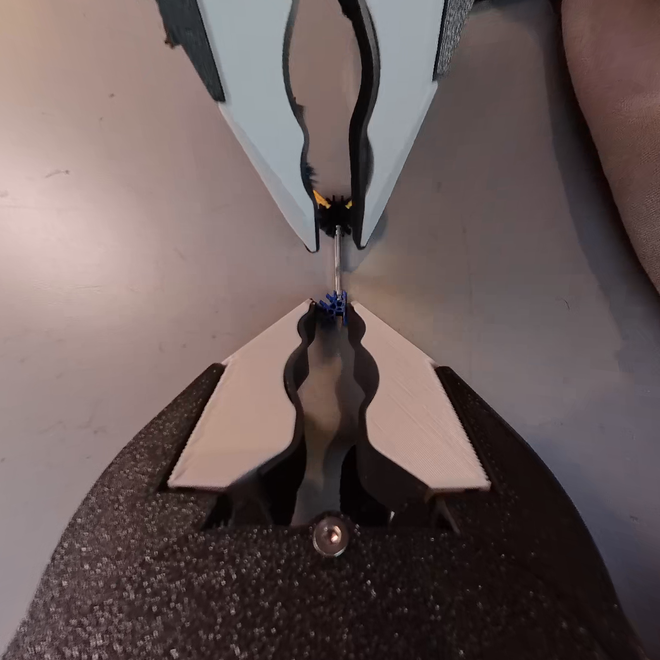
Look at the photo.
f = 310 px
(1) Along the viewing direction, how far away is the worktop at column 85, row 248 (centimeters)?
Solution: ~16.3 cm
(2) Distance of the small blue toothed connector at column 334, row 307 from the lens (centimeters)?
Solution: ~15.2 cm
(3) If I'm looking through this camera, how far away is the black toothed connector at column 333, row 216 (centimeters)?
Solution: ~16.3 cm
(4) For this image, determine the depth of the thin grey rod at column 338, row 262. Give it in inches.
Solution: ~6.3 in
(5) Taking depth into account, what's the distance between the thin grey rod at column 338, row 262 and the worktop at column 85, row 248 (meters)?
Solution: ~0.128 m
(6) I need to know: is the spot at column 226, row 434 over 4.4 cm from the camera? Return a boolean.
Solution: true
